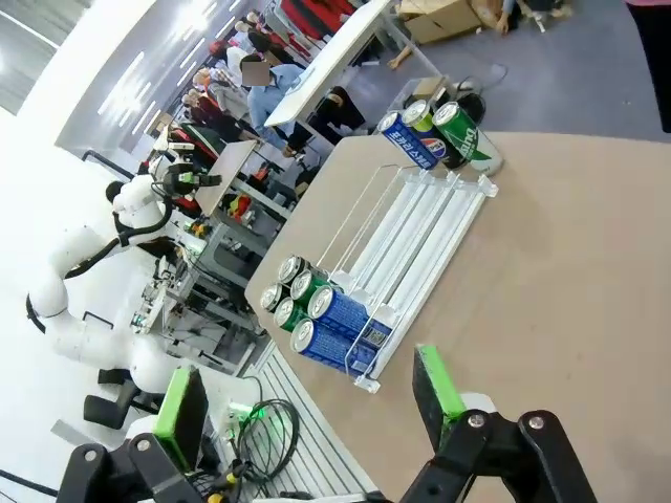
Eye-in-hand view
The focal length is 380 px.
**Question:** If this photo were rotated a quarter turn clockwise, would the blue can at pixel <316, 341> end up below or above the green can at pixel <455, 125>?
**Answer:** above

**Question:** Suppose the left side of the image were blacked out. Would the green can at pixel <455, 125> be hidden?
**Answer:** no

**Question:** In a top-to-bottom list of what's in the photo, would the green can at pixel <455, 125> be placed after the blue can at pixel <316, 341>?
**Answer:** no

